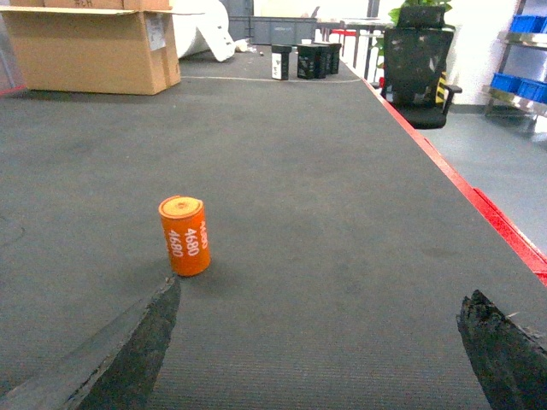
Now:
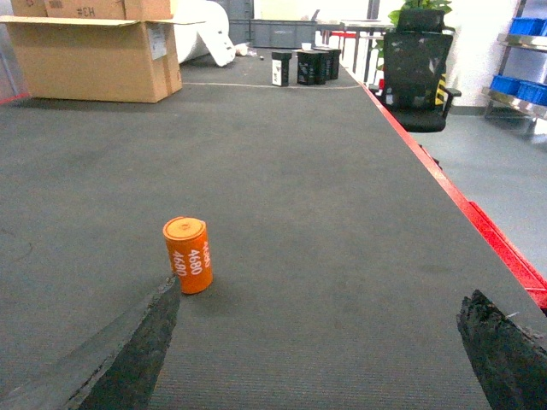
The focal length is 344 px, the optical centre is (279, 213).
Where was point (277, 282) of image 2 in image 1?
[277, 265]
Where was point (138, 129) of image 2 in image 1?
[135, 119]
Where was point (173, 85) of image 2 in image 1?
[172, 78]
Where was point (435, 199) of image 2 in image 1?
[438, 186]
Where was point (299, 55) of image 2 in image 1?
[299, 48]
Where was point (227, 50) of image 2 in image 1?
[227, 45]
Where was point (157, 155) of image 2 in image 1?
[155, 144]
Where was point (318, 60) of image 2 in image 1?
[318, 53]
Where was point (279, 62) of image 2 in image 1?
[278, 56]
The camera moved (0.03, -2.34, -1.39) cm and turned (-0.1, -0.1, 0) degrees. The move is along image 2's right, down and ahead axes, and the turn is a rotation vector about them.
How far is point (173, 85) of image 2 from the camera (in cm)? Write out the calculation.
Same point in image 1: (172, 78)
Lens distortion: small
Without the rotation = (172, 78) rotated by (0.1, 0.1, 0) degrees = (173, 77)
Parallax in y = 77 - 85 = -8 px, too small to triangulate
Estimated depth ≈ 129.6 cm
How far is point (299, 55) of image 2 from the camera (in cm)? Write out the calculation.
Same point in image 1: (299, 48)
Lens distortion: small
Without the rotation = (299, 48) rotated by (0.1, 0.1, 0) degrees = (300, 47)
Parallax in y = 47 - 55 = -8 px, too small to triangulate
Estimated depth ≈ 145.3 cm
